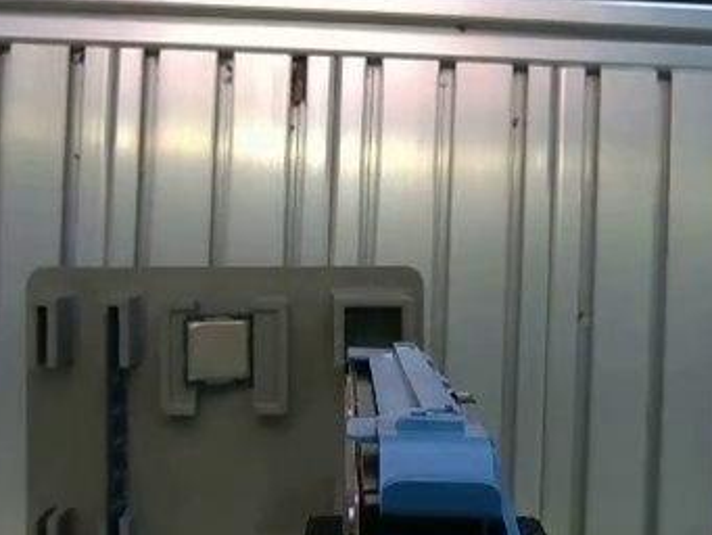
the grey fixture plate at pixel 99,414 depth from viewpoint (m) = 0.436
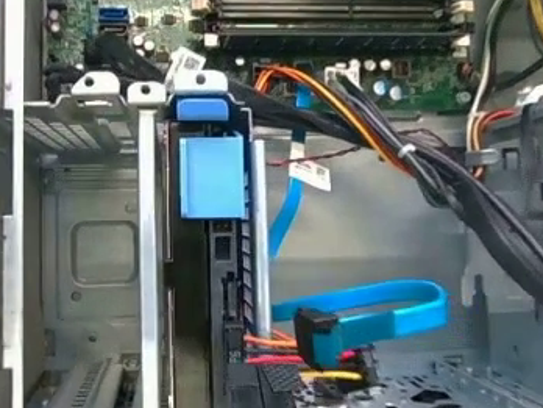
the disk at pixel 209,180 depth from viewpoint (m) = 0.200
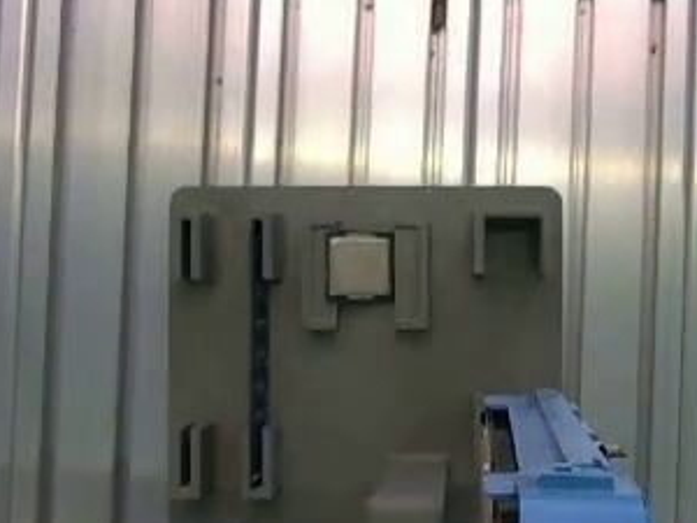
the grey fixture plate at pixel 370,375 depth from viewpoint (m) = 0.491
